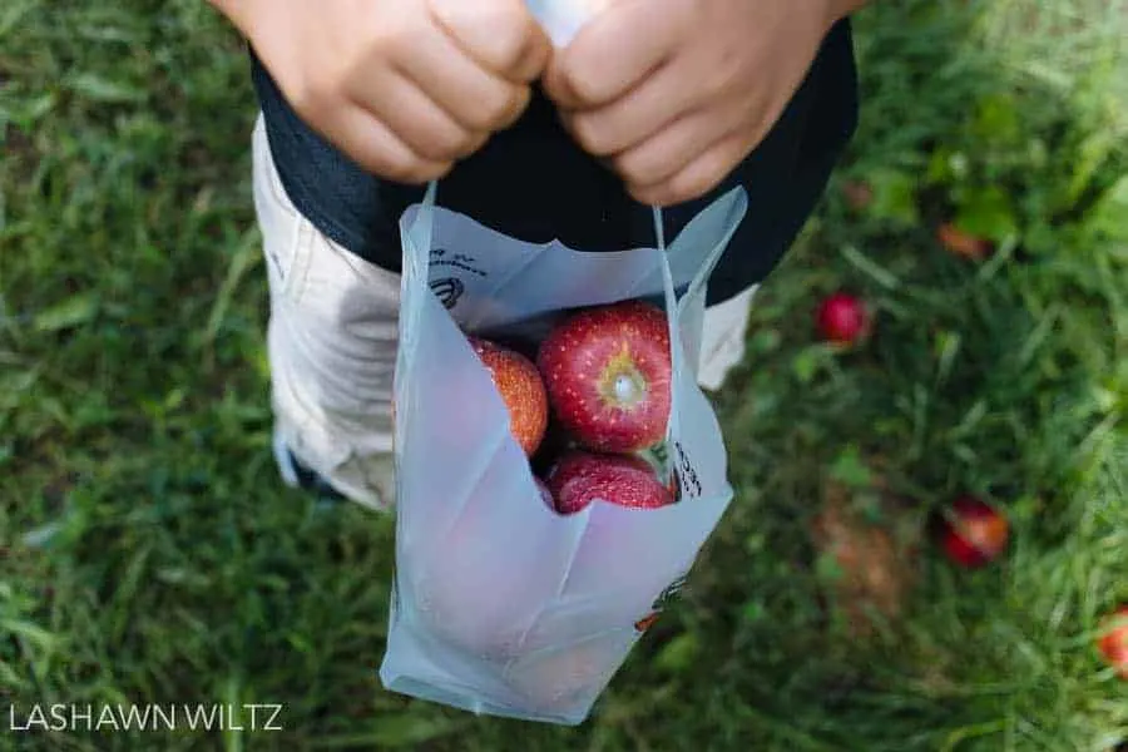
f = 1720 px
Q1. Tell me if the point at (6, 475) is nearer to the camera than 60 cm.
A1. No

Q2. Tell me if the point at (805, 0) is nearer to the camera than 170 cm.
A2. Yes

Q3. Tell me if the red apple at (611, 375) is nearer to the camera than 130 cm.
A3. Yes

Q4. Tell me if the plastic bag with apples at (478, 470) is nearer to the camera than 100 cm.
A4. Yes

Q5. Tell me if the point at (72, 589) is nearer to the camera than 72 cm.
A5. No

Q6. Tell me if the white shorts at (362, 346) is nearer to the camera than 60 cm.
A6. No

